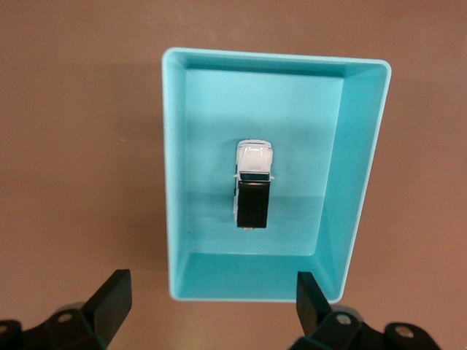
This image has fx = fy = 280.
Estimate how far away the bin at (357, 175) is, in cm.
32.9
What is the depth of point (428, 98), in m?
0.404
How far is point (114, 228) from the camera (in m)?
0.459
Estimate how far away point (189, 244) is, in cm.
47.1
